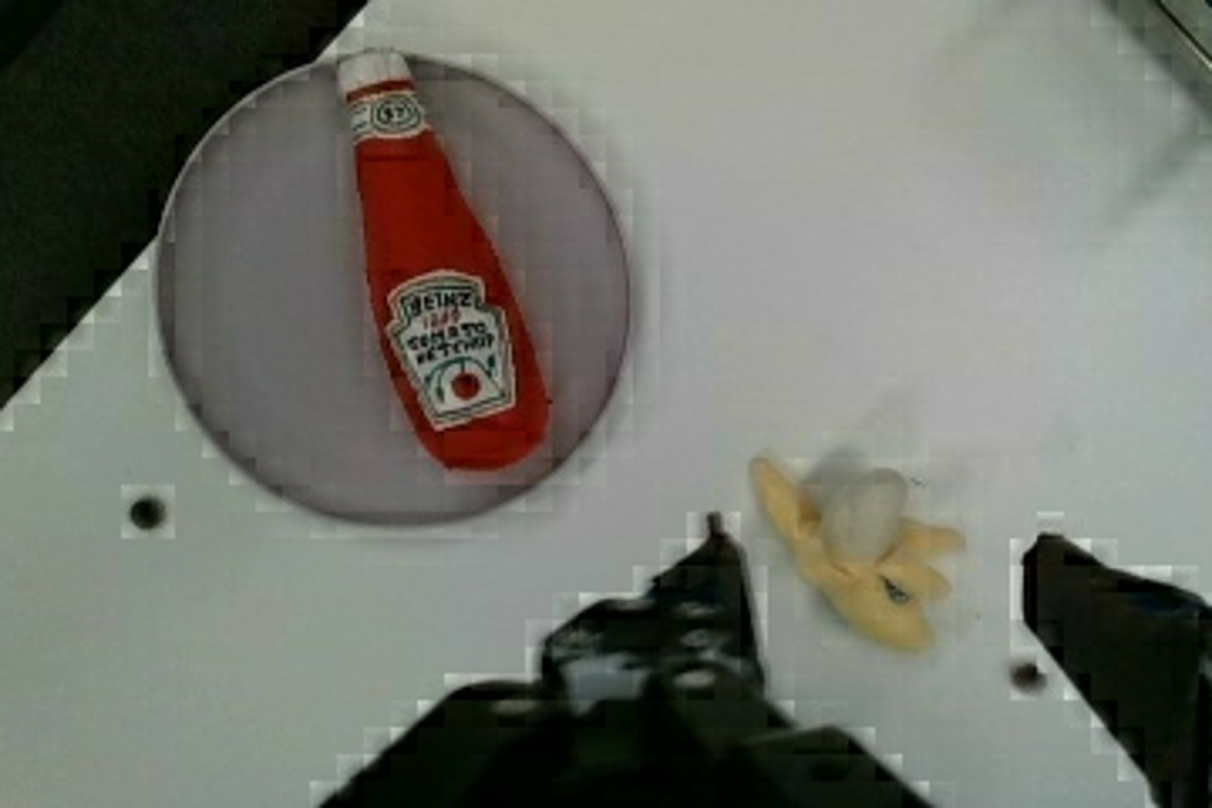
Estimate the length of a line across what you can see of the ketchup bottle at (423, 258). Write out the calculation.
Actual size ≈ 21.5 cm
Endpoints: (348, 58), (501, 465)
Size in the image = sqrt((501 - 348)^2 + (465 - 58)^2) = 435 px
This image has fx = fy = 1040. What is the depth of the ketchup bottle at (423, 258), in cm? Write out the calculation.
Distance = focal length * actual size / size in the image = 1040 * 21.5 / 435 = 51.4 cm
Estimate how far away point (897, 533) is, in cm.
54.5
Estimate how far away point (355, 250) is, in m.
0.537
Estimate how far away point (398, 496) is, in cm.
52.9
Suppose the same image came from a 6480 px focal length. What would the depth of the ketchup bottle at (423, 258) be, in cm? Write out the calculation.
Distance = focal length * actual size / size in the image = 6480 * 21.5 / 435 = 320.3 cm
